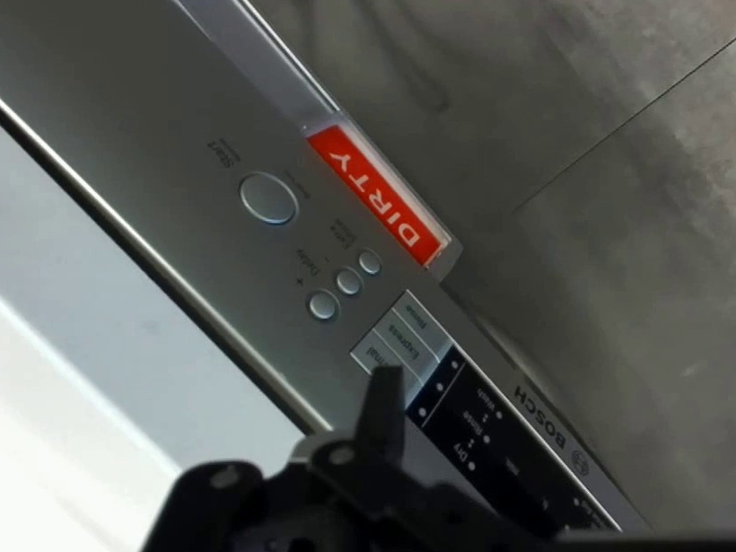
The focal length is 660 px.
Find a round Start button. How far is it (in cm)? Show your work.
Location: (268, 197)
Edge pixels: (244, 179), (293, 218)
Size in pixels = √((293 - 244)² + (218 - 179)²) = 63 px
Physical size ≈ 2.2 cm
Distance from the camera = focal length · physical size / size in pixels = 660 · 2.2 / 63 = 23.0 cm
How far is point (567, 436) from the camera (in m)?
0.29
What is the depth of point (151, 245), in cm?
20.1
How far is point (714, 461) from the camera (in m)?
1.10
